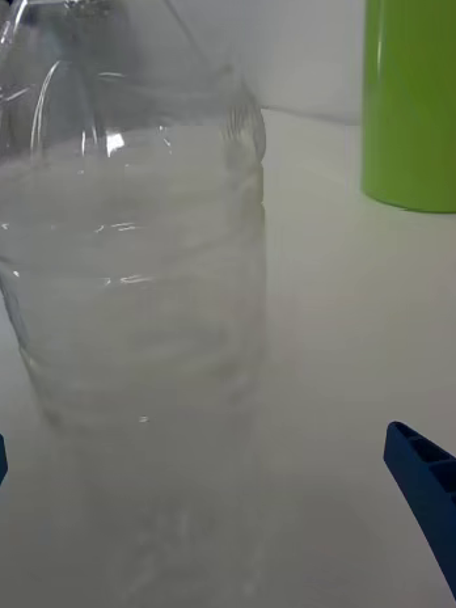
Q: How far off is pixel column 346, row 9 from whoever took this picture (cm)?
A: 72.4 cm.
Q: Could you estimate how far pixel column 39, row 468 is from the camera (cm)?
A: 22.9 cm.
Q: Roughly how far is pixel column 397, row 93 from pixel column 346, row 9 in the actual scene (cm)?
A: 38.4 cm.
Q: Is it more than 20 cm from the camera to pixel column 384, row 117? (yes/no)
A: Yes.
